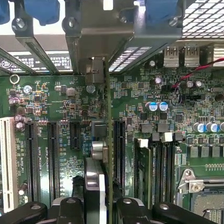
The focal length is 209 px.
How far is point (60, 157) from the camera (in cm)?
19.7
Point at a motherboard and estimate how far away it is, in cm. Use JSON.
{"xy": [63, 121], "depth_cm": 19.4}
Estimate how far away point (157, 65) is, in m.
0.187
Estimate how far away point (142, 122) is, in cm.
19.5
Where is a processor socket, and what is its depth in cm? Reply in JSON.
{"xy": [215, 196], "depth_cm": 20.0}
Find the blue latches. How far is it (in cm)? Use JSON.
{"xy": [41, 6], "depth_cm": 7.2}
